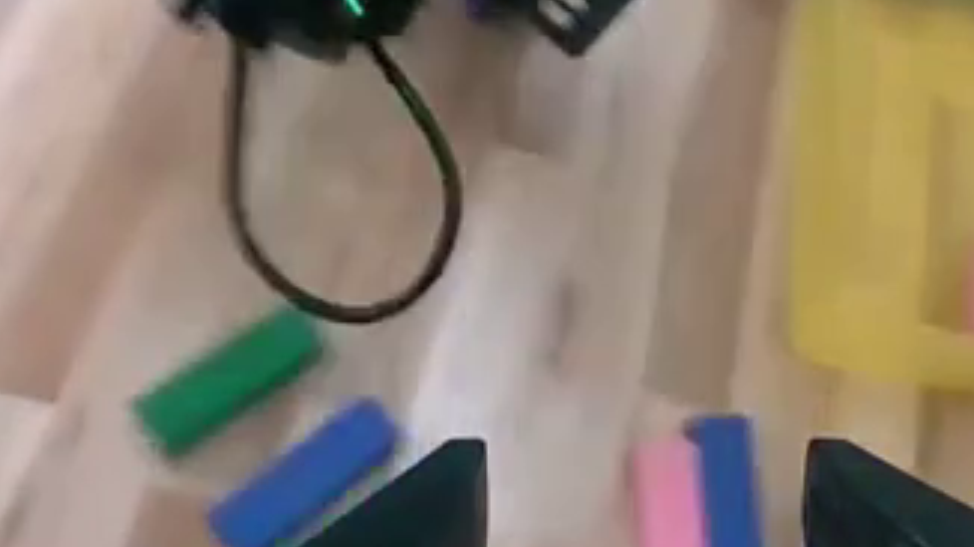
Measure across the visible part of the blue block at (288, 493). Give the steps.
Actual span ≈ 7.6 cm
Endpoints: (224, 546), (386, 414)
Apparent span = √((386 − 224)² + (546 − 414)²) = 209 px
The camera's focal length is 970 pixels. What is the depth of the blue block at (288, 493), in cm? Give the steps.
Distance = focal length × actual span / apparent span = 970 × 7.6 / 209 = 35.3 cm
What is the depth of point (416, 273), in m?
0.421
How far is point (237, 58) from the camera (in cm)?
42.5
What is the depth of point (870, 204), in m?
0.484
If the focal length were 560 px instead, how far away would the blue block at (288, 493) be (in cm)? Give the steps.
Distance = focal length × actual span / apparent span = 560 × 7.6 / 209 = 20.4 cm
